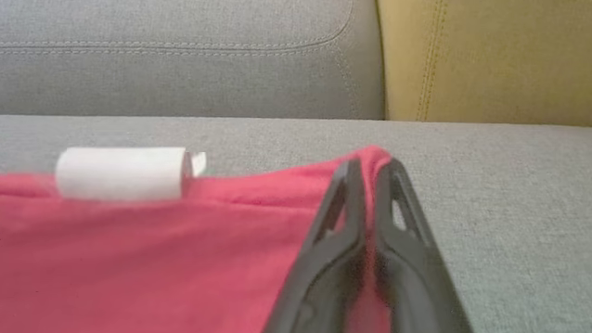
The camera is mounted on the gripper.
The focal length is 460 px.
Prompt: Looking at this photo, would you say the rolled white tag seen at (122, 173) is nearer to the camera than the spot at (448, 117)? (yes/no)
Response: yes

